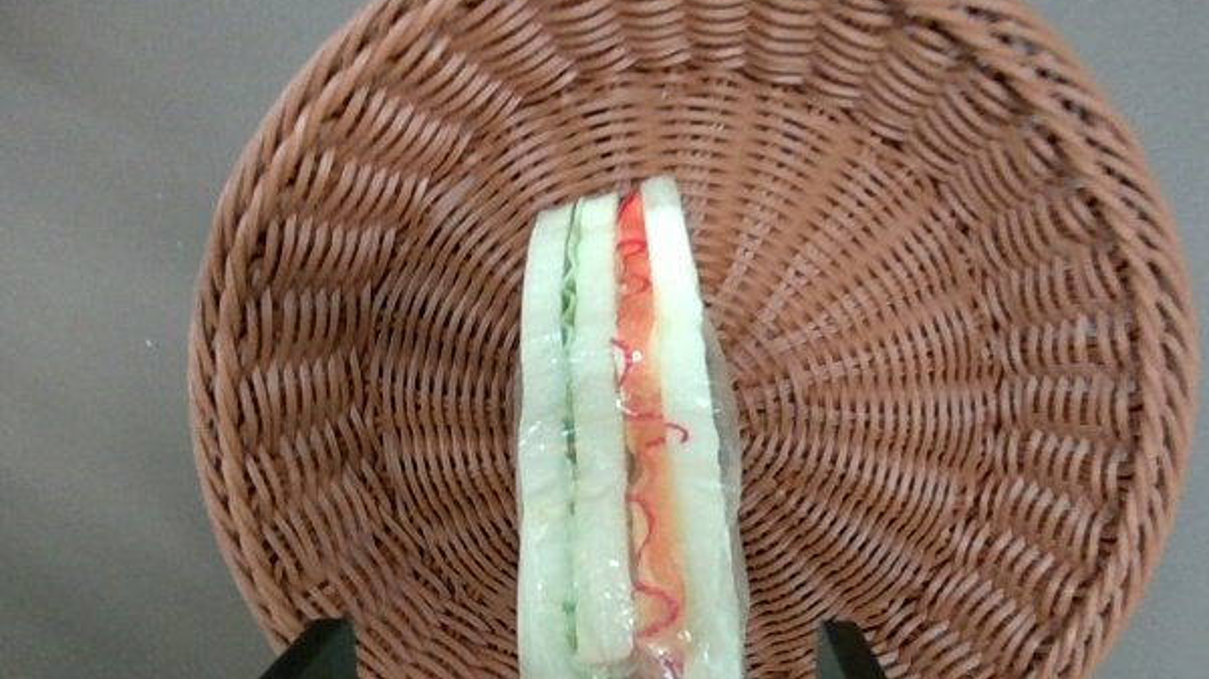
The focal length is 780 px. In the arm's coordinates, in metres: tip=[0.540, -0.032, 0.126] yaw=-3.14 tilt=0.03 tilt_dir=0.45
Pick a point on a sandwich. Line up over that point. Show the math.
Sandwich: at (619, 474)
Going straight down, the gripper lands at: (593, 626)
Error right in the image: about 0.005 m
Error up in the image: about 0.026 m
Image right, in the arm's axes = (cos(yaw), sin(yaw)) = (cos(-3.14), sin(-3.14)) = (-1.000, -0.002)
Image up, in the arm's axes = (-sin(yaw), cos(yaw)) = (0.002, -1.000)
Move = error right * image right + error up * image up = 0.005 * (-1.000, -0.002) + 0.026 * (0.002, -1.000) = (-0.005, -0.026) m
Goal = tip + move = (0.540, -0.032) + (-0.005, -0.026) = (0.535, -0.058) m
Distance to move = sqrt((-0.005)^2 + (-0.026)^2) = 0.026 m
Lined up before the move (within 0.02 m)? 0.026 >= 0.02, so no
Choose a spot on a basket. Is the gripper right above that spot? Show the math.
Basket: at (968, 291)
Going straight down, the gripper lands at: (593, 626)
Error right in the image: about 0.116 m
Error up in the image: about 0.064 m
Image right, in the arm's axes = (cos(yaw), sin(yaw)) = (cos(-3.14), sin(-3.14)) = (-1.000, -0.002)
Image up, in the arm's axes = (-sin(yaw), cos(yaw)) = (0.002, -1.000)
Move = error right * image right + error up * image up = 0.116 * (-1.000, -0.002) + 0.064 * (0.002, -1.000) = (-0.116, -0.064) m
Goal = tip + move = (0.540, -0.032) + (-0.116, -0.064) = (0.424, -0.096) m
Distance to move = sqrt((-0.116)^2 + (-0.064)^2) = 0.132 m
Lined up (within 0.02 m)? 0.132 >= 0.02, so no
